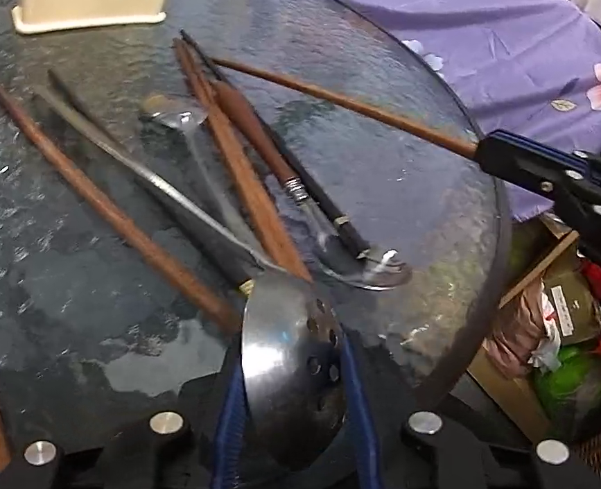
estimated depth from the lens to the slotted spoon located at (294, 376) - 0.105 metres
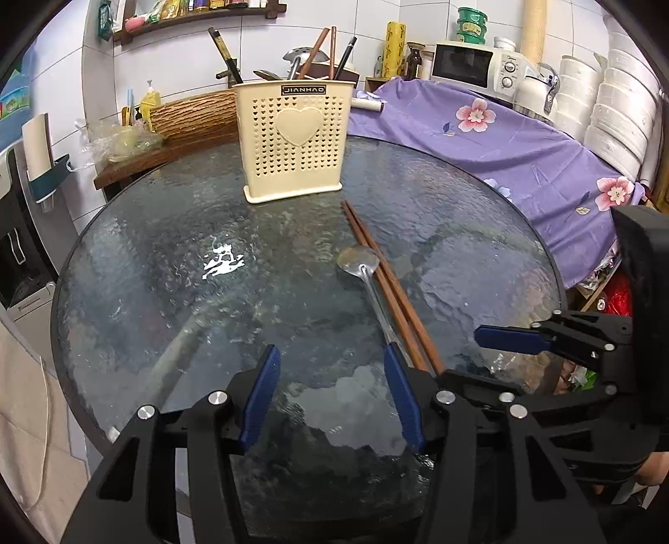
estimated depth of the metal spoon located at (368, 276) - 0.216 metres
